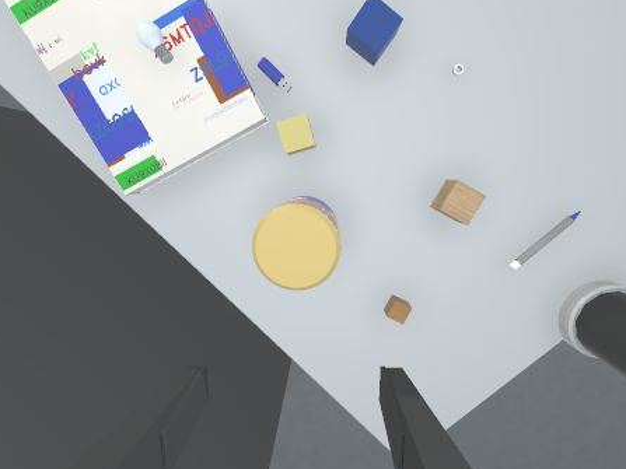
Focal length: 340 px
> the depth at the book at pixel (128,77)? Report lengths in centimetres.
The book at pixel (128,77) lies at roughly 33.7 cm from the camera.
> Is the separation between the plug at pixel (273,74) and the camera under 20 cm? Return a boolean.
False
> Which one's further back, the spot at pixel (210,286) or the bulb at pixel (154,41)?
Of the spot at pixel (210,286) and the bulb at pixel (154,41), the one farther from the camera is the spot at pixel (210,286).
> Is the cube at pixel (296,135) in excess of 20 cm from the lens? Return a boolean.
True
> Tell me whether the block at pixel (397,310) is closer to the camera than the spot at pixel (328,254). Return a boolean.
False
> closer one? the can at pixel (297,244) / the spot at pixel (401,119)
Between the can at pixel (297,244) and the spot at pixel (401,119), the one closer to the camera is the can at pixel (297,244).
